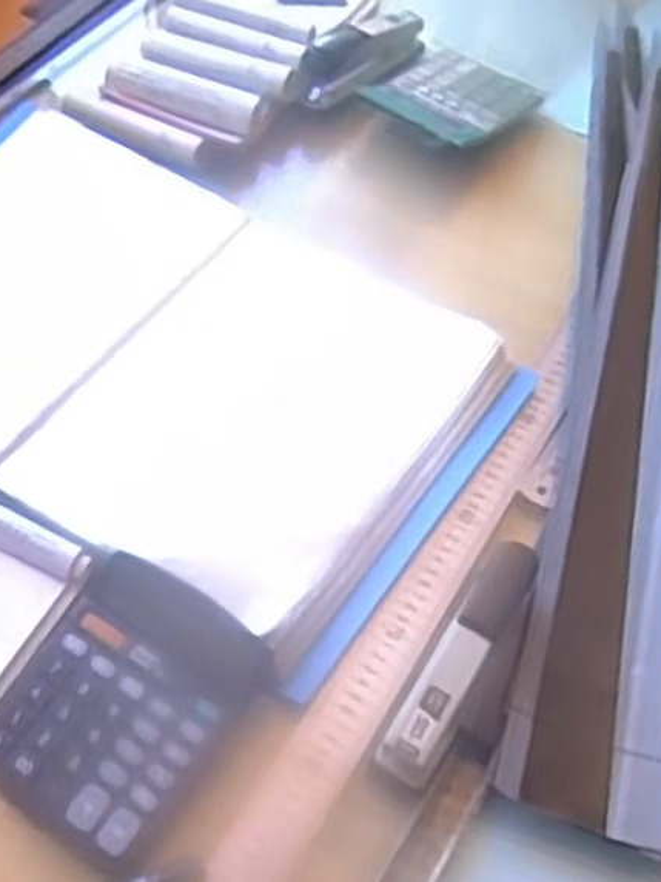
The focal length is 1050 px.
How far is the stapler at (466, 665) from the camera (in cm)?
59.5
